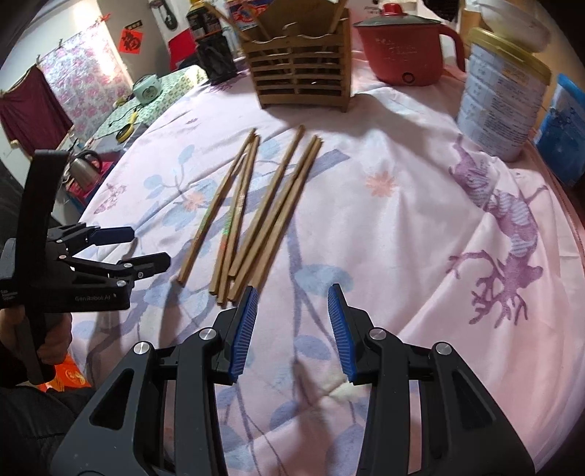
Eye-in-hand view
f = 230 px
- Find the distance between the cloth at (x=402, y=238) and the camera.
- 0.174 m.
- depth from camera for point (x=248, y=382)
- 0.134 m.
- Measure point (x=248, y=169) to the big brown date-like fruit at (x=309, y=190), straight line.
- No big brown date-like fruit in view.
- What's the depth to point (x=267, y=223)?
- 0.200 m.
